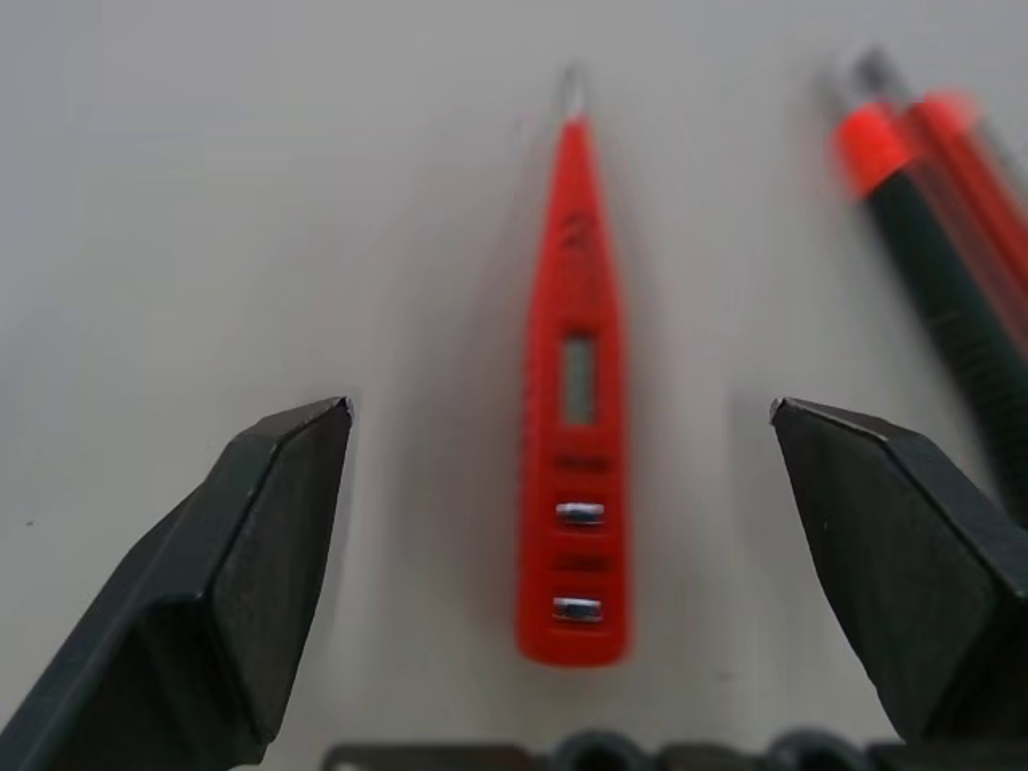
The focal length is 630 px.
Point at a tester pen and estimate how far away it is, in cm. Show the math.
Location: (574, 403)
Edges: (527, 367), (624, 367)
Apparent span = 624 - 527 = 97 px
True span ~ 1.6 cm
Distance = focal length * true span / apparent span = 630 * 1.6 / 97 = 10.4 cm
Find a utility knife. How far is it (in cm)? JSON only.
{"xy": [948, 273], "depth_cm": 12.0}
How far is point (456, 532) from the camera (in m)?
0.103
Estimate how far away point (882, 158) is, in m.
0.130
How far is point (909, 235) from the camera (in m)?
0.125
